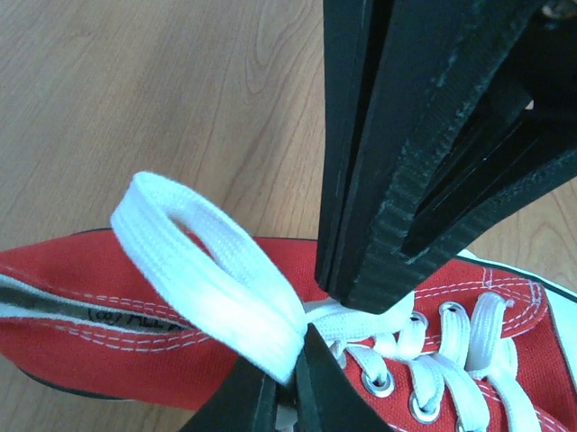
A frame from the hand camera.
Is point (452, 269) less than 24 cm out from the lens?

Yes

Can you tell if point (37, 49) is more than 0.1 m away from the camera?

Yes

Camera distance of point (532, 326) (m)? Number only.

0.127

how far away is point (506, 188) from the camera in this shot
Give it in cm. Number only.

7.1

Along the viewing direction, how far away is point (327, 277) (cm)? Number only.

8.2

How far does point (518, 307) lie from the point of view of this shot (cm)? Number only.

13.1

